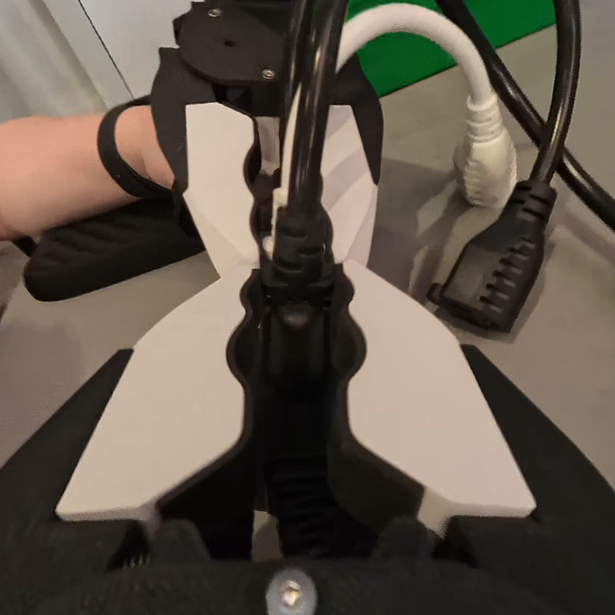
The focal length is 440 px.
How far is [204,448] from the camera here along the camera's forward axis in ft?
0.239

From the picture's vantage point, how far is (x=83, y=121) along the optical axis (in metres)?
0.319

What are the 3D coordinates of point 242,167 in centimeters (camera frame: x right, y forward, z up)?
(-2.5, 16.5, 5.4)

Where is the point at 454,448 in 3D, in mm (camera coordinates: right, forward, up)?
(24, 73, -22)

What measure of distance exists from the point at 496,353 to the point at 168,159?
151mm

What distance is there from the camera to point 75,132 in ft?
1.041

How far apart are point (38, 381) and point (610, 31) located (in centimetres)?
47.3

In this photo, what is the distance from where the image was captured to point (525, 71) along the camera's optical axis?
1.101 feet

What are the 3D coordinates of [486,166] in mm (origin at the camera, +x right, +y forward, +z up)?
(86, 213, 69)

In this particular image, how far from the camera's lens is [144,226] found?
1.021ft

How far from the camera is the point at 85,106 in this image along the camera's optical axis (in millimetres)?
2363

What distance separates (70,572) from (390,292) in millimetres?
83

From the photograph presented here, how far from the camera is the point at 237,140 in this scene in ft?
0.555

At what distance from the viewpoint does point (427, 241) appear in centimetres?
24.3

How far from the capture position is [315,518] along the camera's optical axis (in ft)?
0.412
